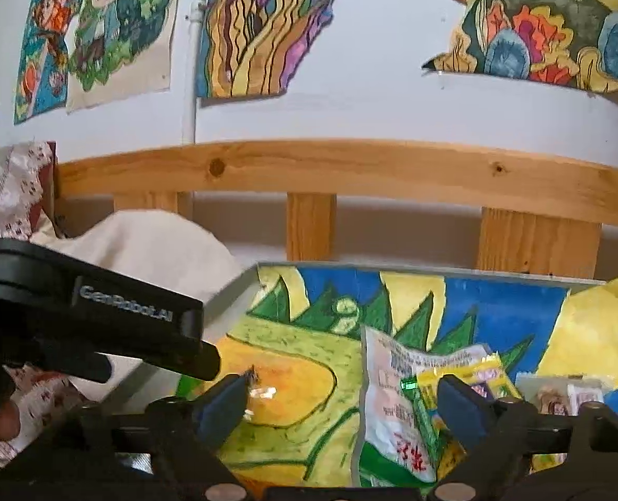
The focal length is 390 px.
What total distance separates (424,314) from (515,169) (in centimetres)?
15.5

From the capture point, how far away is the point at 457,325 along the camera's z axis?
0.897 ft

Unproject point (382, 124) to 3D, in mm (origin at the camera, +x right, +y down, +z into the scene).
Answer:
(78, -140, 412)

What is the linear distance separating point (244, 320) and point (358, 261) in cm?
12.9

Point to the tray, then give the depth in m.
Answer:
(233, 287), 0.343 m

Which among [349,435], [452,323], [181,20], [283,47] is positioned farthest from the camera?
[181,20]

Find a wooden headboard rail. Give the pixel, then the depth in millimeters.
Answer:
(390, 166), 349 millimeters

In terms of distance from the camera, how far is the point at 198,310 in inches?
6.28

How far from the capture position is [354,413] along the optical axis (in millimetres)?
222

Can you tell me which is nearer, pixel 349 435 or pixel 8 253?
pixel 8 253

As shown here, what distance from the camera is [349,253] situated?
0.393 meters

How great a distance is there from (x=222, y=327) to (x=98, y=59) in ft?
1.743

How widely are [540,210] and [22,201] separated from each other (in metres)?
0.612

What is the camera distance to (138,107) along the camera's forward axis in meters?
0.524

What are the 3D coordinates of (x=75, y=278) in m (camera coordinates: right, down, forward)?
(-0.075, 0.007, 0.110)

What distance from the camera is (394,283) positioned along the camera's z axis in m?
0.313

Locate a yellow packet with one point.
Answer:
(463, 371)

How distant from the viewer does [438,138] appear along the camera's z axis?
1.289 ft

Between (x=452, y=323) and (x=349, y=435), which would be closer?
(x=349, y=435)

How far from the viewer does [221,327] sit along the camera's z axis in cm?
32.3
